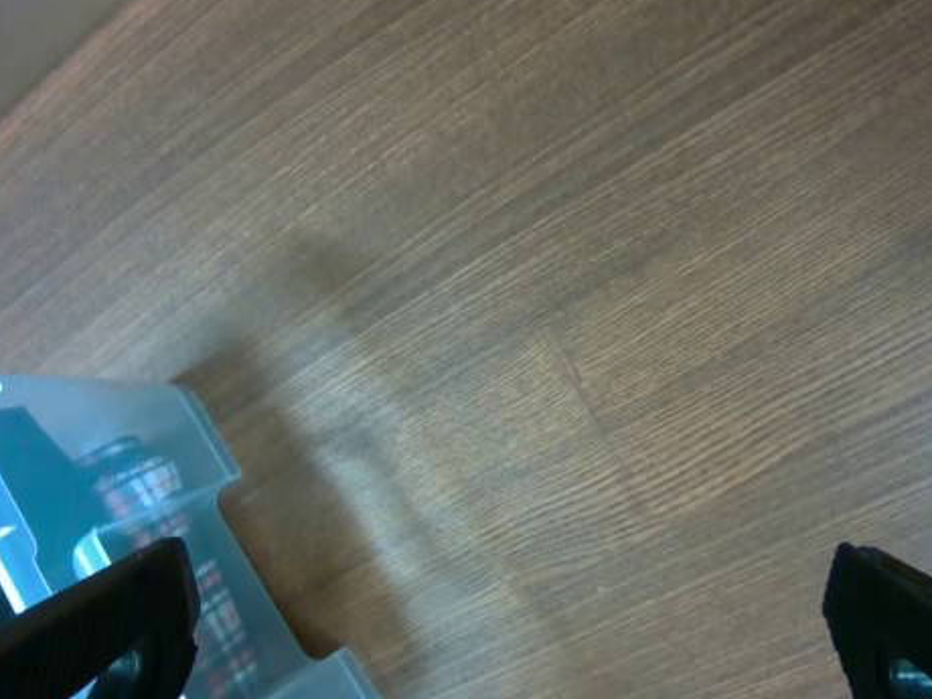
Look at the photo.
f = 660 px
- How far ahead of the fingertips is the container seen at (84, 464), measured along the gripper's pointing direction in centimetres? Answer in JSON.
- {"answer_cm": 16.1}
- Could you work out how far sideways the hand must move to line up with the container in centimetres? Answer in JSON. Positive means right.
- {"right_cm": -19.4}
